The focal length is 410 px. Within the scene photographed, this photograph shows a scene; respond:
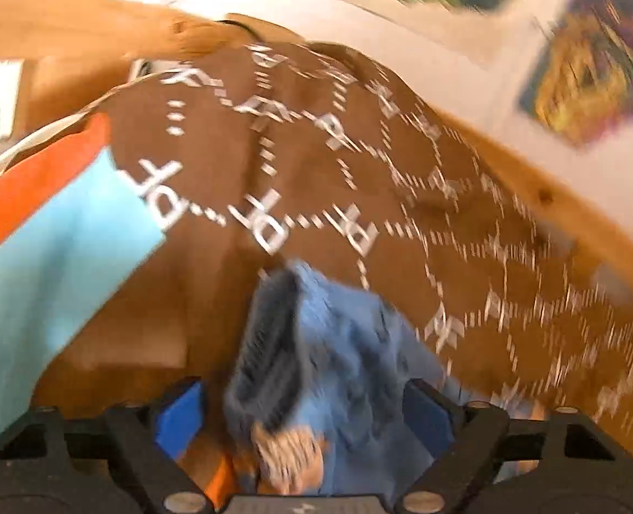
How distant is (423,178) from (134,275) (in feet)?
0.920

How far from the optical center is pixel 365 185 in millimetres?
273

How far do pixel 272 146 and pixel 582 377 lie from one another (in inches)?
15.14

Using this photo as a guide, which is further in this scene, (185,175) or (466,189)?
(466,189)

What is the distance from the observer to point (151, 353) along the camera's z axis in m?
0.136

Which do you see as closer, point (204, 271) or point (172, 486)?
point (172, 486)

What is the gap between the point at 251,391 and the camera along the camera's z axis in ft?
0.469

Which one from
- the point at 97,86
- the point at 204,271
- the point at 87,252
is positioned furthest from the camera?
the point at 97,86

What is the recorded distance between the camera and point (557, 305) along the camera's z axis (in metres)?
0.427

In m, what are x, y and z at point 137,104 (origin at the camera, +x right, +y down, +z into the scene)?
(-0.079, -0.070, 0.160)

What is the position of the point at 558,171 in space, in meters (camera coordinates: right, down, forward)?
(0.363, -0.133, 0.522)

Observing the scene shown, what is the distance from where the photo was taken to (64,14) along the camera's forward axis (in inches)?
8.39

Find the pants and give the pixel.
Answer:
(327, 372)

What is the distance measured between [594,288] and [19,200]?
61.3 cm

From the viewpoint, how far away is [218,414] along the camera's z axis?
0.475 ft

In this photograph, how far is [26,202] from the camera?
103 mm

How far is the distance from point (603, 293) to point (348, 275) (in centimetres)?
46.5

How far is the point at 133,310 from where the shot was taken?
0.134 metres
